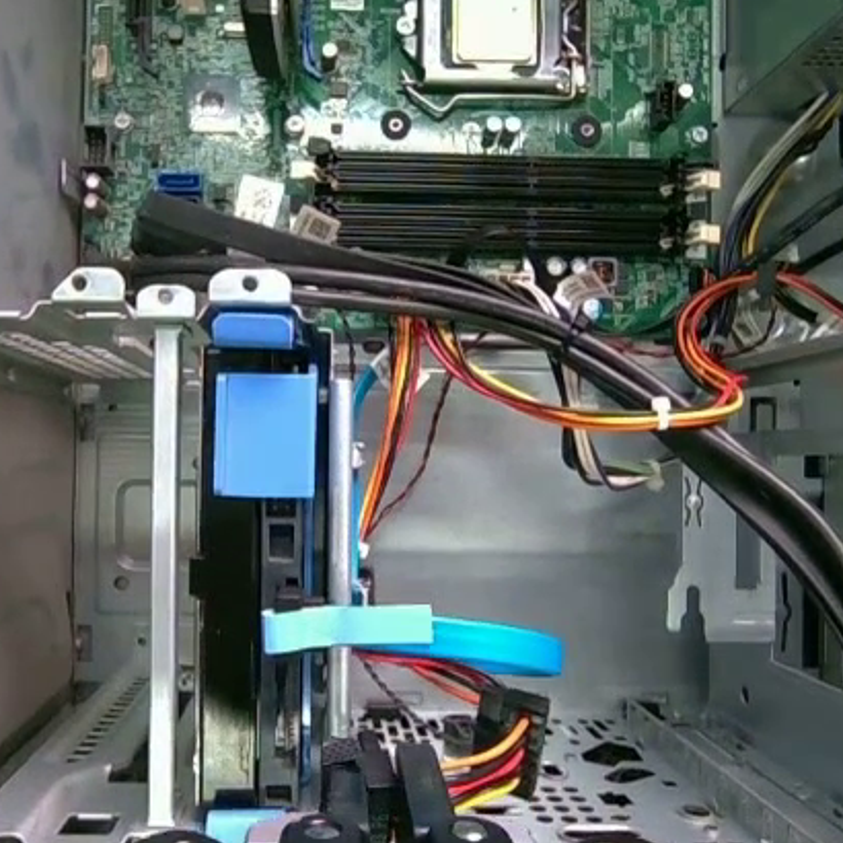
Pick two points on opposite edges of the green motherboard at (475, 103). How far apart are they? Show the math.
Physical span ≈ 24.7 cm
Edge pixels: (87, 103), (710, 103)
Apparent span = 710 - 87 = 623 px
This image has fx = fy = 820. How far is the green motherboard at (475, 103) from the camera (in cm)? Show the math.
Depth = focal length · physical span / apparent span = 820 · 24.7 / 623 = 32.5 cm
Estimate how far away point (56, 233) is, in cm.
29.1
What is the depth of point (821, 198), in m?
0.30
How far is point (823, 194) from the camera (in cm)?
32.8
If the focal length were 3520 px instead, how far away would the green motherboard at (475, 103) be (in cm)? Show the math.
Depth = focal length · physical span / apparent span = 3520 · 24.7 / 623 = 139.6 cm
